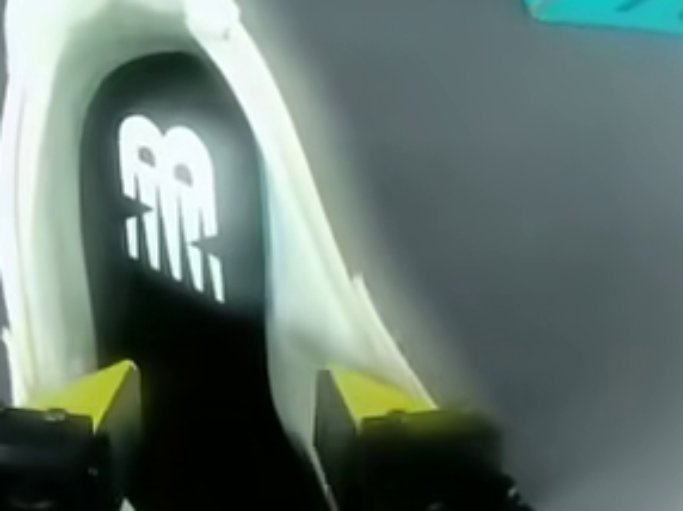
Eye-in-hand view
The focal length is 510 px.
* **foreground pick, pixel x=655, y=328 vs the black insole at x=182, y=254:** the black insole at x=182, y=254
* **depth to pixel x=600, y=297:** 25.3 centimeters
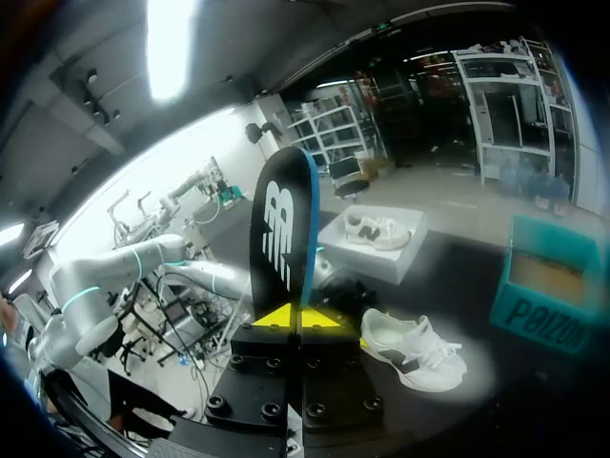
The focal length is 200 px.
* **foreground pick, pixel x=278, y=65 vs pixel x=275, y=100:** pixel x=278, y=65
* **depth to pixel x=249, y=170:** 457.0 centimeters
